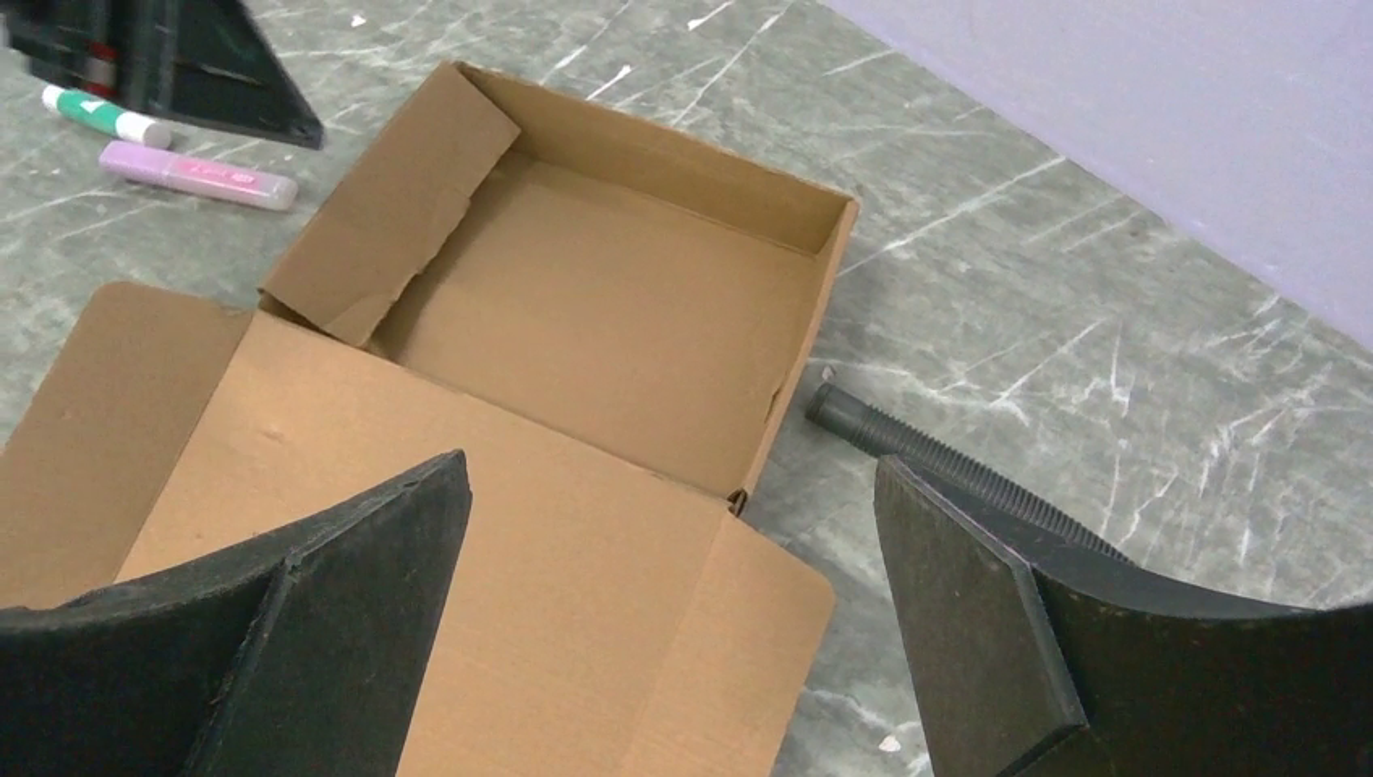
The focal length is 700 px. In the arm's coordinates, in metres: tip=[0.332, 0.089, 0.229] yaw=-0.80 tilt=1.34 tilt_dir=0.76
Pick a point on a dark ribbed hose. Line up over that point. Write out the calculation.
Dark ribbed hose: pixel (841, 413)
Where the gripper would land: (668, 606)
Gap right in the picture ≈ 0.090 m
Gap up in the picture ≈ 0.107 m
Picture right, in the arm's axes = (cos(yaw), sin(yaw)) = (cos(-0.80), sin(-0.80)) = (0.697, -0.717)
Picture up, in the arm's axes = (-sin(yaw), cos(yaw)) = (0.717, 0.697)
Move = gap right × picture right + gap up × picture up = 0.090 × (0.697, -0.717) + 0.107 × (0.717, 0.697) = (0.139, 0.010) m
Target = tip + move = (0.332, 0.089) + (0.139, 0.010) = (0.471, 0.099) m
Length of the move = √(0.139² + 0.010²) = 0.139 m
Lined up before moving (within 0.02 m)? 0.139 ≥ 0.02, so no
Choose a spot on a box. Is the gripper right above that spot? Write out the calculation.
Box: pixel (546, 290)
Where the gripper would land: (668, 606)
Gap right in the picture ≈ -0.079 m
Gap up in the picture ≈ 0.193 m
Picture right, in the arm's axes = (cos(yaw), sin(yaw)) = (cos(-0.80), sin(-0.80)) = (0.697, -0.717)
Picture up, in the arm's axes = (-sin(yaw), cos(yaw)) = (0.717, 0.697)
Move = gap right × picture right + gap up × picture up = -0.079 × (0.697, -0.717) + 0.193 × (0.717, 0.697) = (0.083, 0.191) m
Target = tip + move = (0.332, 0.089) + (0.083, 0.191) = (0.415, 0.280) m
Length of the move = √(0.083² + 0.191²) = 0.208 m
Lined up (within 0.02 m)? 0.208 ≥ 0.02, so no
